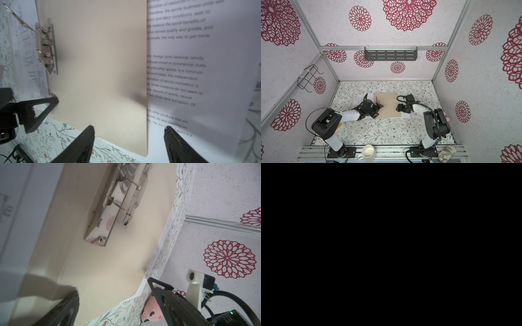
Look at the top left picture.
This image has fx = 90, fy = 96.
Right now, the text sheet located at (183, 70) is 3 in from the gripper tips.
